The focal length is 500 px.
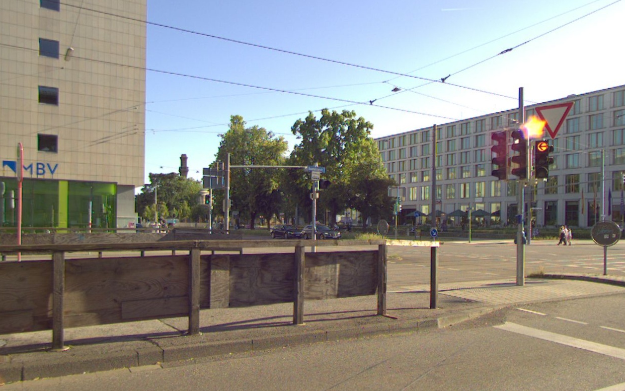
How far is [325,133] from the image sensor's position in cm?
6440

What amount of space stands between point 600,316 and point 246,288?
18.5 ft

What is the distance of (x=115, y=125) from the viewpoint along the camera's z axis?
3783cm

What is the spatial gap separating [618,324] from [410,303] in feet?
9.67

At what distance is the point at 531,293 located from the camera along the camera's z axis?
9.81 metres

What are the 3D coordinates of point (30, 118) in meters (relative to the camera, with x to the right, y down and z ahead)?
(-20.03, -5.22, 34.81)

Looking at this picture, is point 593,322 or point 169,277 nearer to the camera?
point 169,277

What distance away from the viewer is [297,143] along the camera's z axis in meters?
72.5

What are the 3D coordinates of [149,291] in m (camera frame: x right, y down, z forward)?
(-1.83, 1.04, 5.45)

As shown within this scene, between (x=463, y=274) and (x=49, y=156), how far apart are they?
106 ft

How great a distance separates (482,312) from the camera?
7.97m

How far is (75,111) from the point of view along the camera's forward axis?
36.4m

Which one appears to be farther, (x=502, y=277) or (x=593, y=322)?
(x=502, y=277)

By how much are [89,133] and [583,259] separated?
3299 cm

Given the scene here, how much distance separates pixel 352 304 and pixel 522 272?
782 centimetres

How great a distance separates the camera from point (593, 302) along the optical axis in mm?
9102

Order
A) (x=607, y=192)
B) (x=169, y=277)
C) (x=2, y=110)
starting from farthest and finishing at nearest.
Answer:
1. (x=607, y=192)
2. (x=2, y=110)
3. (x=169, y=277)

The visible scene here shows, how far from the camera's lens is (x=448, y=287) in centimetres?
1035

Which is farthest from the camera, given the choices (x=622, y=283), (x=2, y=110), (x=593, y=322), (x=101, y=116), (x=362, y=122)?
(x=362, y=122)

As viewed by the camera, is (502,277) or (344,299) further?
(502,277)

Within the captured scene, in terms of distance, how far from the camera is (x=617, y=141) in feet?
263

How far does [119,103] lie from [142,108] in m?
1.86

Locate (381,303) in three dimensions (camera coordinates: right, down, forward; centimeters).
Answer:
(105, 160, 761)
